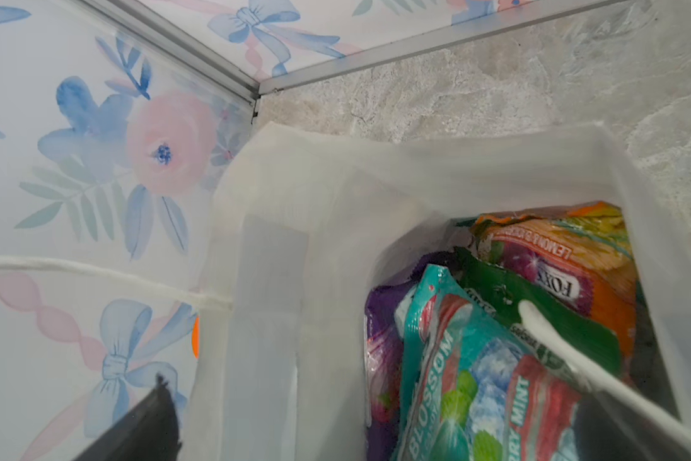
Would you disagree or agree with calling it a mistake to say the green packet at pixel [496, 288] is right of the gripper from the camera's view?
Disagree.
Right or left: which direction should I push the green packet at pixel [496, 288] to widen its gap from the photo's centre line?
Right.
